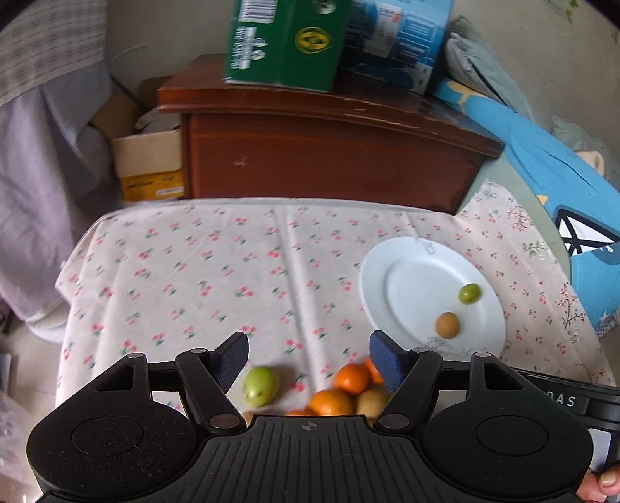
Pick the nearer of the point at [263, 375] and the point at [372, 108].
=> Looks like the point at [263, 375].
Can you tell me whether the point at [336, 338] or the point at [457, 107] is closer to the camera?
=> The point at [336, 338], by the look of it.
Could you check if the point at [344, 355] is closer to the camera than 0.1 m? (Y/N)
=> N
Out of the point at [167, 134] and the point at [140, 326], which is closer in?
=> The point at [140, 326] is nearer the lens.
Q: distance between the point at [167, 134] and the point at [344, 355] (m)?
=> About 0.408 m, straight-line.
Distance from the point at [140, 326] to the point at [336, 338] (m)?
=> My estimate is 0.190 m.
